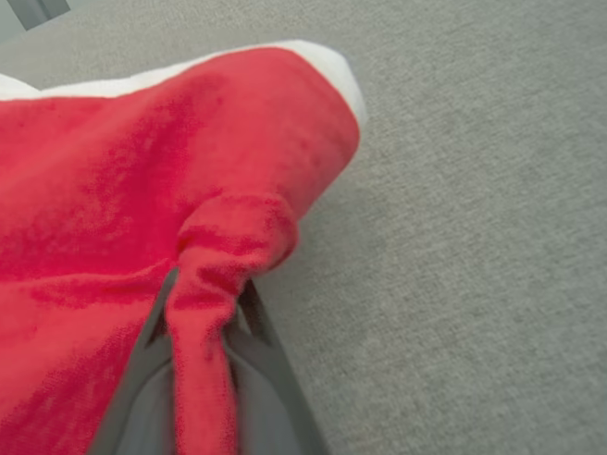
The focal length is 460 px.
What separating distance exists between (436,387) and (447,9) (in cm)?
17.4

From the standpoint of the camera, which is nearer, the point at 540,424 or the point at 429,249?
the point at 540,424

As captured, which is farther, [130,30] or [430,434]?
[130,30]

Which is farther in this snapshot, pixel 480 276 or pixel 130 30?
pixel 130 30

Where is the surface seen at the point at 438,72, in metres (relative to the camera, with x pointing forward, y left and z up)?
(0.202, -0.052, 0.062)

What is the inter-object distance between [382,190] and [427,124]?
36 millimetres

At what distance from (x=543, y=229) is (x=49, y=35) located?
1.073ft

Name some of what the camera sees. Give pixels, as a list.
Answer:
- red garment (15, 262)

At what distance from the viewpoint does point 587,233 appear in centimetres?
15.3

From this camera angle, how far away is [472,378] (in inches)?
5.17

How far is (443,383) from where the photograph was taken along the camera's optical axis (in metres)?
0.131

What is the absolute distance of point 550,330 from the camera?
137 millimetres

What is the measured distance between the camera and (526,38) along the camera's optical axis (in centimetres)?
20.9

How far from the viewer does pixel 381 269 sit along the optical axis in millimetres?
150

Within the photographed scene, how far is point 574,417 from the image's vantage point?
12.5cm

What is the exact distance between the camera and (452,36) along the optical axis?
0.708ft

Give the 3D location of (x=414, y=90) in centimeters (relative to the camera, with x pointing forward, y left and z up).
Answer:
(19.7, -4.2, 5.4)
